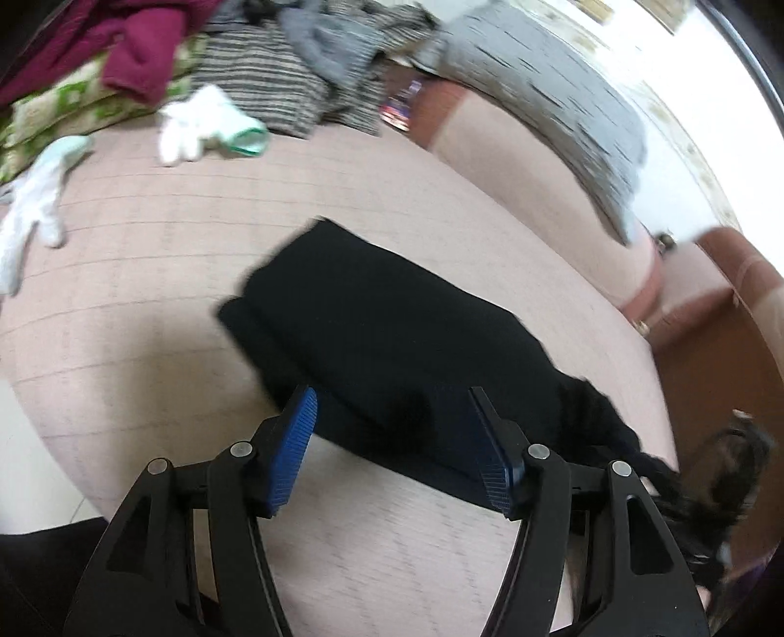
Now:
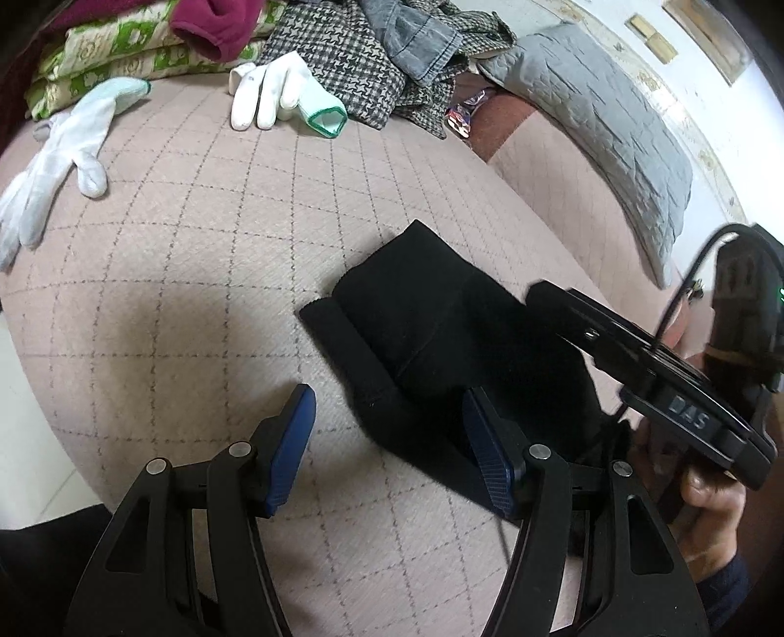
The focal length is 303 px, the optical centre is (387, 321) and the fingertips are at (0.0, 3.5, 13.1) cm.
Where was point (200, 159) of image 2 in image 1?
[136, 199]
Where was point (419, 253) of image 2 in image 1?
[325, 246]
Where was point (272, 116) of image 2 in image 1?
[196, 148]
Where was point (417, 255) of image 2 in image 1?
[324, 248]
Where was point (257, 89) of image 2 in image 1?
[179, 127]
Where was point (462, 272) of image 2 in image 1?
[374, 258]
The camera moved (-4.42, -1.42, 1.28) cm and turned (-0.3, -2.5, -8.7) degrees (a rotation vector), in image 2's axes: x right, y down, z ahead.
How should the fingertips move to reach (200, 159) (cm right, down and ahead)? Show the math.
In image 1: (136, 199)
Lens distortion: too large to triangulate
Estimated depth ≈ 15.0 cm
Right of the camera ≈ -12.3 cm
Down from the camera ≈ -10.7 cm
From the fingertips = (right, down, depth) - fingertips = (-12.3, -10.7, 15.0) - (0.0, 3.5, 13.1) = (-12.3, -14.2, 1.9) cm
Between the fingers? no
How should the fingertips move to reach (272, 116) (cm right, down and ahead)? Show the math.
In image 1: (196, 148)
Lens distortion: too large to triangulate
Estimated depth ≈ 19.4 cm
Right of the camera ≈ -9.5 cm
Down from the camera ≈ -16.9 cm
From the fingertips = (right, down, depth) - fingertips = (-9.5, -16.9, 19.4) - (0.0, 3.5, 13.1) = (-9.5, -20.4, 6.3) cm
Between the fingers? no
